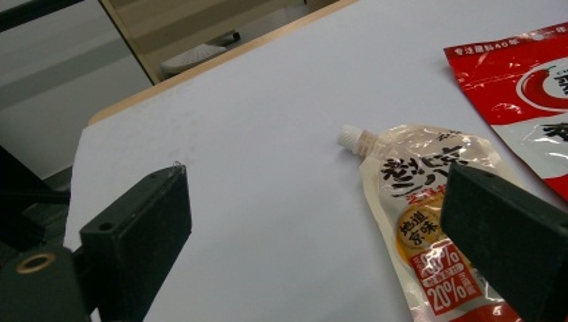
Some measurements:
What's the depth of the sauce pouch @ x=429, y=222 in this frame?
Answer: 16.0 centimetres
What's the depth of pixel x=407, y=218 in this frame?
Answer: 16.9 centimetres
What's the depth of pixel x=46, y=79 in this frame?
Answer: 114.0 centimetres
What's the depth of pixel x=119, y=185 in this frame?
Answer: 28.2 centimetres
